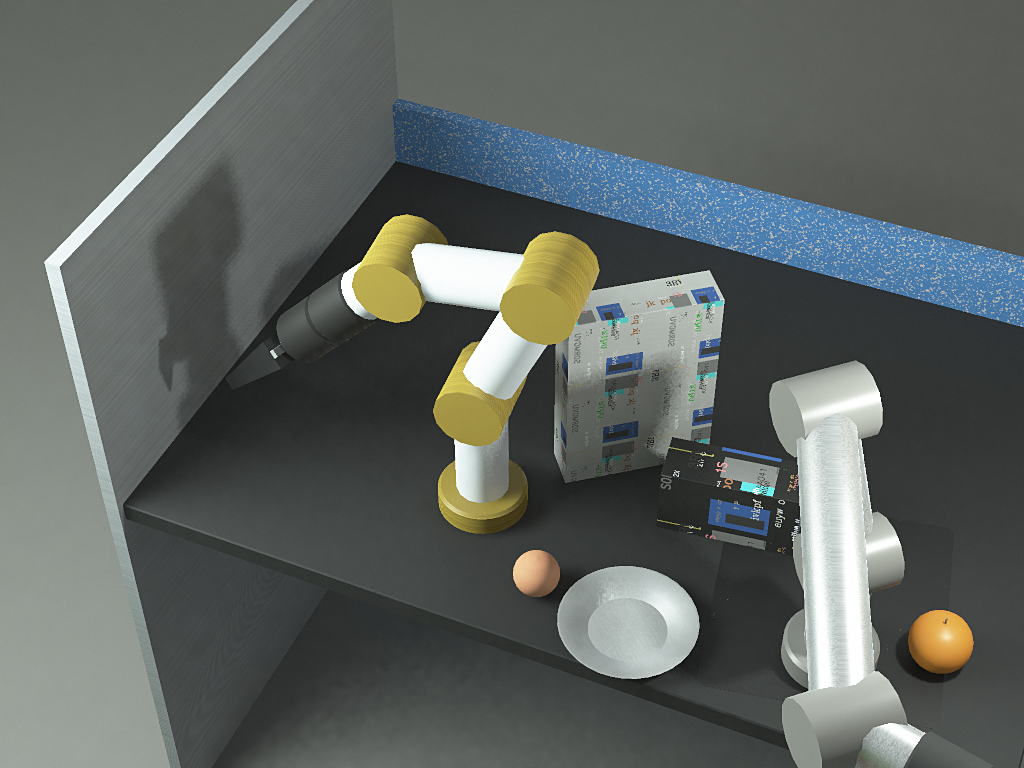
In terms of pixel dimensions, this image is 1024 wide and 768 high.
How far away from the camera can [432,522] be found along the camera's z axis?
221.4cm

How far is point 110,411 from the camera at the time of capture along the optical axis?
214.3 cm

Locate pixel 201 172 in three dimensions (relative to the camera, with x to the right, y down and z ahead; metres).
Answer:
(-0.388, -0.264, 2.188)

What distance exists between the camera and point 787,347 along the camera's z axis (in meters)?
2.44

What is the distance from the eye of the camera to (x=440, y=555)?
2.17 metres

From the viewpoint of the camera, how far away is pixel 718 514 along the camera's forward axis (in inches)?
84.92

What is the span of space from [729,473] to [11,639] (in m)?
1.39

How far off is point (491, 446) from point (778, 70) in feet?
7.38

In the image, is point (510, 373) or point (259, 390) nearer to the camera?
point (510, 373)

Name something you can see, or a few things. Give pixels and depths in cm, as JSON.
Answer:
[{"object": "ball", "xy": [536, 573], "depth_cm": 208.8}]

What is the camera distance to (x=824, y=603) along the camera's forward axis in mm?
1730

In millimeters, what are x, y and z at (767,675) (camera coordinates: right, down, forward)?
(298, 340, 2041)

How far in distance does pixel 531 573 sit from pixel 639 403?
0.867 ft

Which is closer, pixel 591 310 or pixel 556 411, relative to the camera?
pixel 591 310

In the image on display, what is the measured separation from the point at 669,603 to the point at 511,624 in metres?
0.19

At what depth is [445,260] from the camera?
1982 millimetres

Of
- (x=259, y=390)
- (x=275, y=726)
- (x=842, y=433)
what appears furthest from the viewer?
(x=275, y=726)

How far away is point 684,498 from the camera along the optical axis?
2155 mm
